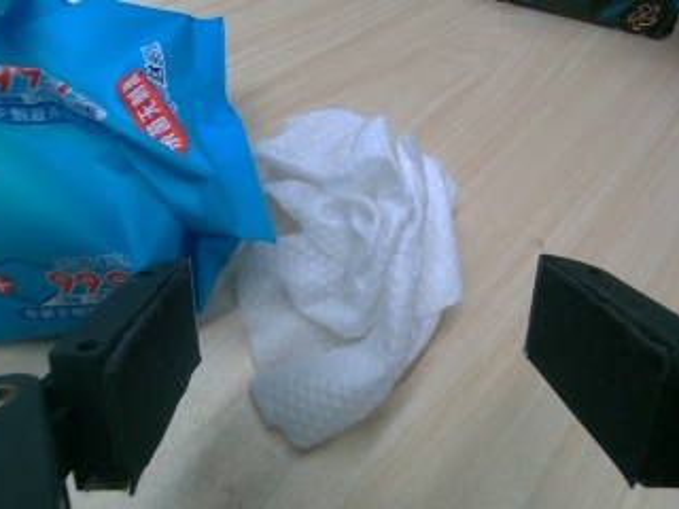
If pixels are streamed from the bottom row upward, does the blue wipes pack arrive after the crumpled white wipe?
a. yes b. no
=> a
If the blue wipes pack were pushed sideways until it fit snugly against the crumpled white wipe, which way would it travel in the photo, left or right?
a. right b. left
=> a
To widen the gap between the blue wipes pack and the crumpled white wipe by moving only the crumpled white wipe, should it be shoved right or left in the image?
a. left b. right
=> b
